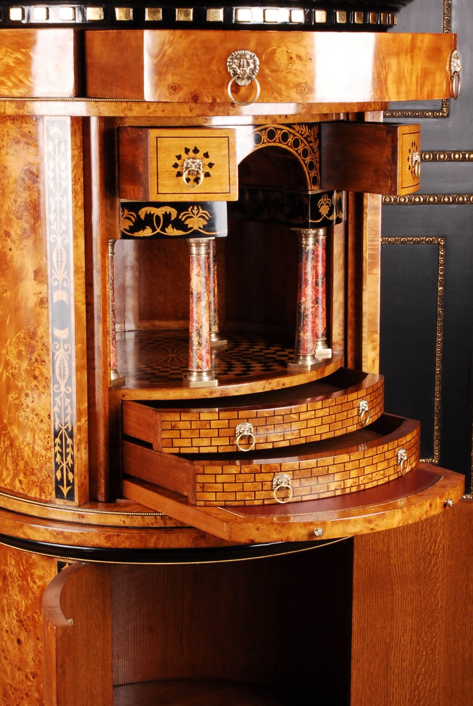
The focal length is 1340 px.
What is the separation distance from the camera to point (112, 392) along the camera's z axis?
282cm

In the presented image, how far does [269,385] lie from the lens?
2964 mm

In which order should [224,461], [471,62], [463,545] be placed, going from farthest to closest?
[471,62] → [463,545] → [224,461]

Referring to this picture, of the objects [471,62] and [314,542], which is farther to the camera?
[471,62]

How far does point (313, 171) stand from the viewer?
3092 mm

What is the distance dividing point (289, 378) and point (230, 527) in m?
0.65

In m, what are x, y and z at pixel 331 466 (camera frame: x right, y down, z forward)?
(0.19, 0.23, 2.65)

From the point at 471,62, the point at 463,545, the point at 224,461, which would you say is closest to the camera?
the point at 224,461

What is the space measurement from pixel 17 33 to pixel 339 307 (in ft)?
3.49

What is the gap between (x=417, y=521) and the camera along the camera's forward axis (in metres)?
3.09

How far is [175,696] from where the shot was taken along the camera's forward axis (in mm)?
3644

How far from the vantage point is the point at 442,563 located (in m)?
3.28

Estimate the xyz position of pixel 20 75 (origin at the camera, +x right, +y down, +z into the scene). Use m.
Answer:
(-0.44, -0.56, 2.74)

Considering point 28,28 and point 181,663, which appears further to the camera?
point 181,663

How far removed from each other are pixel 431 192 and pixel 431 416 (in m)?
0.85

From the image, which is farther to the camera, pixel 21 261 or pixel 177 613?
pixel 177 613

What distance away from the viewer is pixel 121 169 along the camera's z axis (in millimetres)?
2715

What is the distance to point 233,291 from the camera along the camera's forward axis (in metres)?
3.64

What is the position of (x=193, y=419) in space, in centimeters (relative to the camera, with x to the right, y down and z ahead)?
(-9, 13, 269)

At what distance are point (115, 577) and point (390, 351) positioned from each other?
1.72 m

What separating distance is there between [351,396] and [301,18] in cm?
81

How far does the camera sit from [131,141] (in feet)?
8.81

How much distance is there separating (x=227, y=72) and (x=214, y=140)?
0.45 ft
